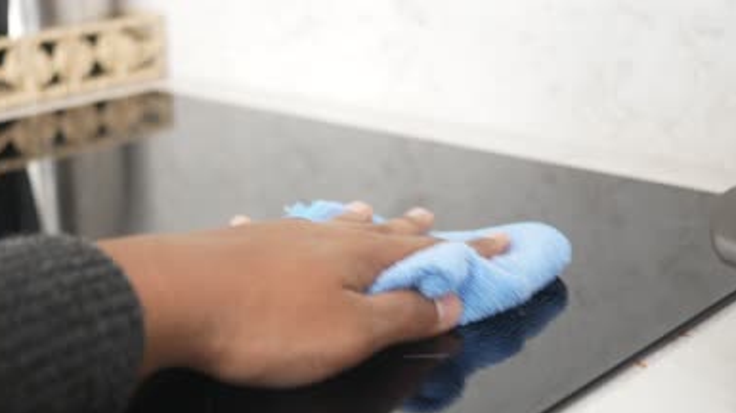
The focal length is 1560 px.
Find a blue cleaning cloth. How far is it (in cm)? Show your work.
Location: (469, 266)
Opposite edges: (285, 209), (557, 274)
Apparent size = √((557 - 285)² + (274 - 209)²) = 280 px
Real size ≈ 15.0 cm
Depth = focal length × real size / apparent size = 1560 × 15.0 / 280 = 83.6 cm
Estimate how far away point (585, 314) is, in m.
0.86
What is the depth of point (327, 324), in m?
0.76
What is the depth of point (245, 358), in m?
0.75
